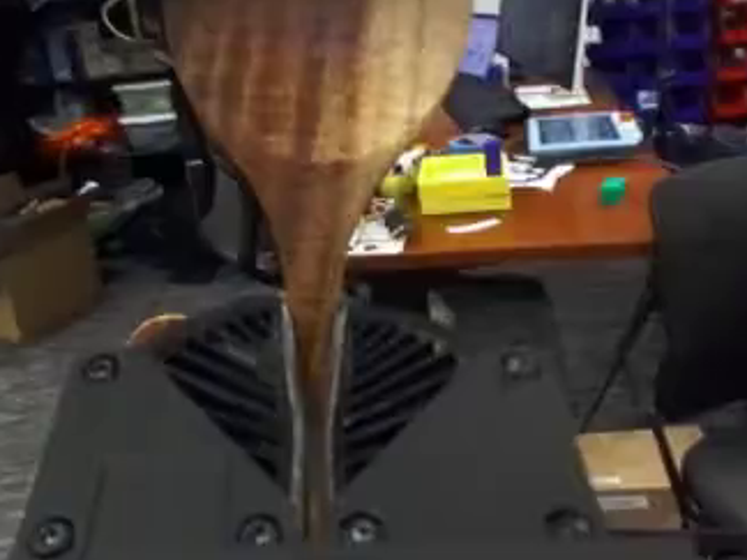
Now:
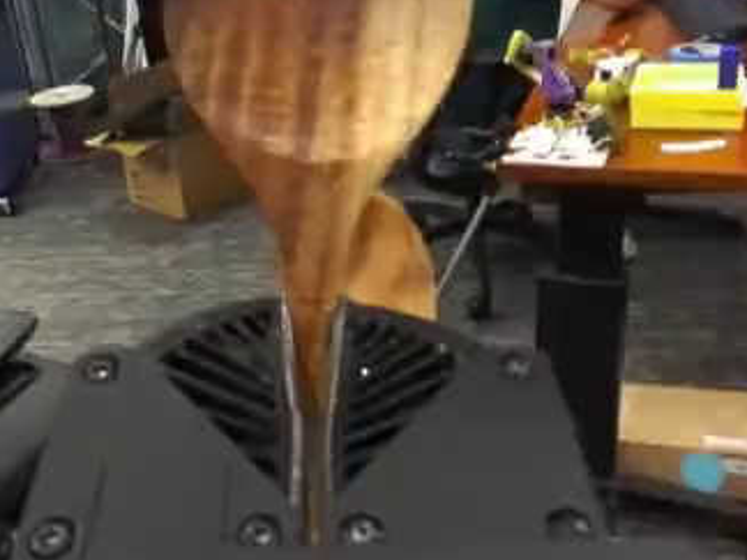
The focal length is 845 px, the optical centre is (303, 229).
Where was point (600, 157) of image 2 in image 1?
[399, 244]
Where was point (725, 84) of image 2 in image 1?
[491, 171]
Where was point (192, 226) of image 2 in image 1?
[28, 348]
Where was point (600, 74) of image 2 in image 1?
[393, 169]
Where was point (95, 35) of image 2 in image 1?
out of view
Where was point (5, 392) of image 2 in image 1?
out of view
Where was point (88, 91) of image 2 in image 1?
out of view
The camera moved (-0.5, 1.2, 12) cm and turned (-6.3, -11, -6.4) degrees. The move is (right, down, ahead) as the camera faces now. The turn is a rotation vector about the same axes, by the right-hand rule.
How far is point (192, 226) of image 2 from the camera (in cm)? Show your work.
Same point in image 1: (28, 348)
Lens distortion: small
Without the rotation = (28, 348) rotated by (6.3, 11, 6.4) degrees = (194, 230)
Disparity in y = 230 - 226 = 4 px, too small to triangulate
Depth ≈ 309.2 cm
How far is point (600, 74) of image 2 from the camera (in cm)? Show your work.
Same point in image 1: (393, 169)
Lens distortion: small
Without the rotation = (393, 169) rotated by (6.3, 11, 6.4) degrees = (577, 90)
Disparity in x = 577 - 600 = -23 px
Pixels from centre = 577 - 303 = 274 px
Depth = (focal length * move right - pixels from centre * move ahead) / disparity = (845 * (-0.5) - 274 * 12) / (-23) = (-422.5 - 3288) / (-23) = -3710.5 / (-23) = 161.3 cm
